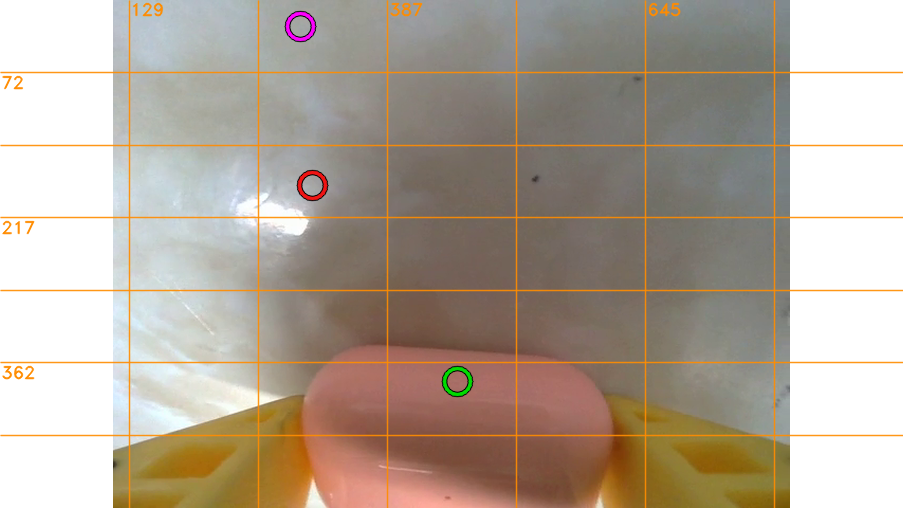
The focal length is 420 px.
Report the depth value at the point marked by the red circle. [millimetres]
about 75 millimeters
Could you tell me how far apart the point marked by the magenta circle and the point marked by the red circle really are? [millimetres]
about 25 millimeters
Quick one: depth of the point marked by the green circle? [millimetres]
about 76 millimeters
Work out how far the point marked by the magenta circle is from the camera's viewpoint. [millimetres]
about 64 millimeters
